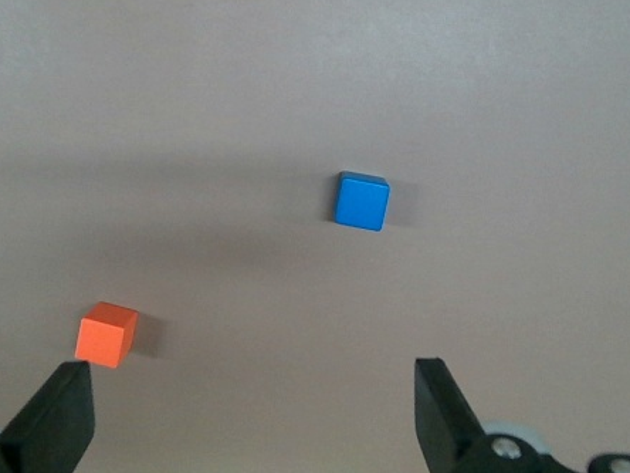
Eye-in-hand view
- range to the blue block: 56.8cm
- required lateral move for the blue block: right
